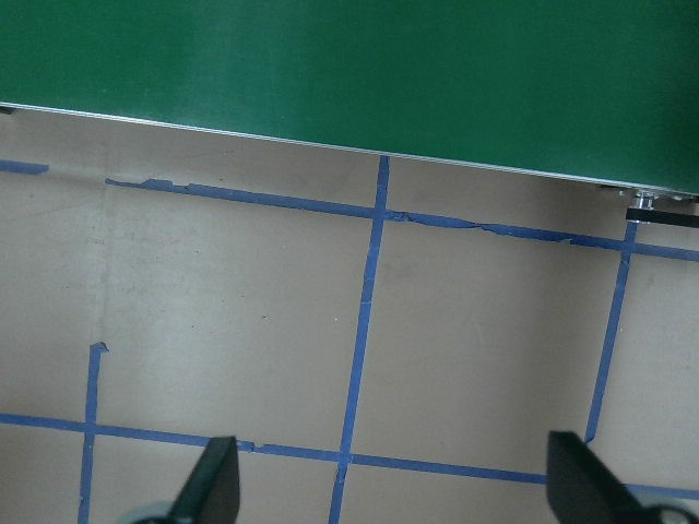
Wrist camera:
Checking: how far is the spot at <595, 140> from my camera right now?
(A) 22.0 cm
(B) 12.2 cm
(C) 6.8 cm
(D) 39.6 cm
(D)
Checking: how far is the spot at <81, 344> from my camera right now?
(A) 24.5 cm
(B) 12.4 cm
(C) 48.1 cm
(C)
Checking: how far is the spot at <606, 454> from my camera right now?
(A) 191.0 cm
(B) 78.9 cm
(C) 50.7 cm
(D) 122.7 cm
(C)
Checking: how far is the spot at <257, 473> from my camera right now?
(A) 50.1 cm
(B) 373.1 cm
(C) 191.0 cm
(D) 97.8 cm
(A)
